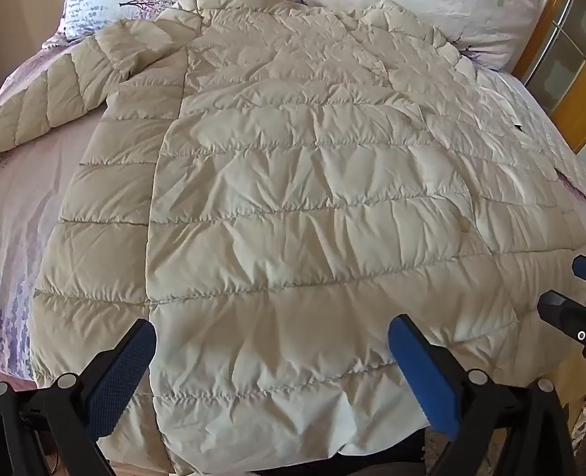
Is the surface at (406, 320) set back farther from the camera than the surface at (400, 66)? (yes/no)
No

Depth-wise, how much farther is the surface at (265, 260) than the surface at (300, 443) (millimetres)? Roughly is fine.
Approximately 40 mm.

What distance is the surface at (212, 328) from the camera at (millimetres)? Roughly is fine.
Estimated at 124 mm.

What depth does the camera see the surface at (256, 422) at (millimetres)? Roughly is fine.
The depth is 104 mm.

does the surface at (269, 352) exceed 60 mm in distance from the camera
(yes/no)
Yes

